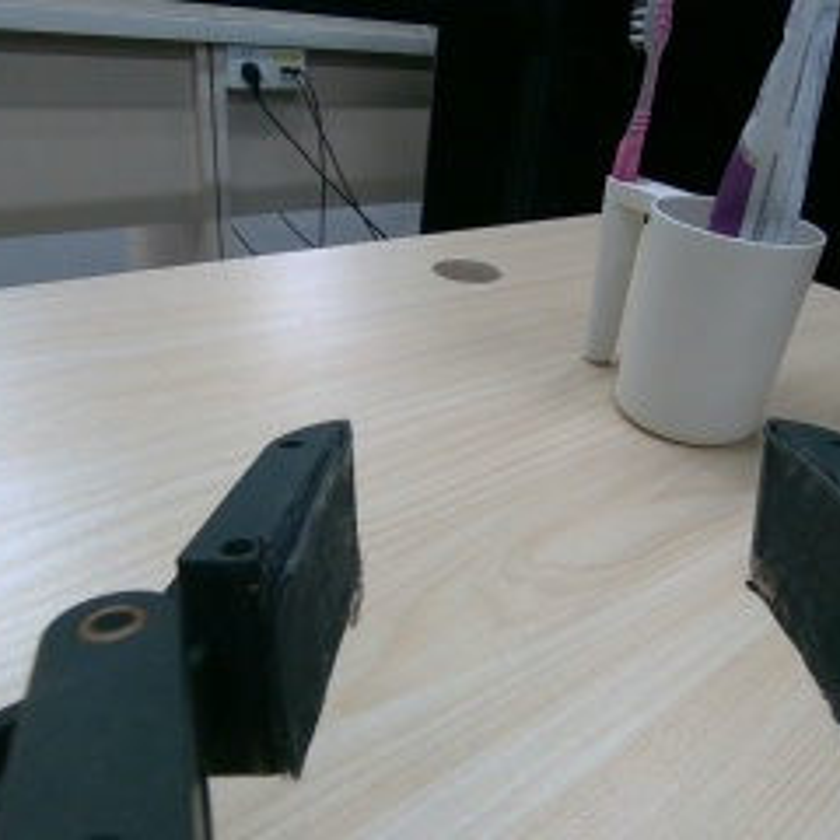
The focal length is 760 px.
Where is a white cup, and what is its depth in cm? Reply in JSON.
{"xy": [715, 295], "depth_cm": 30.7}
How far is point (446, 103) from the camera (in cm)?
137.0
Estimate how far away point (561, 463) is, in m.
0.319
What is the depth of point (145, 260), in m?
1.585
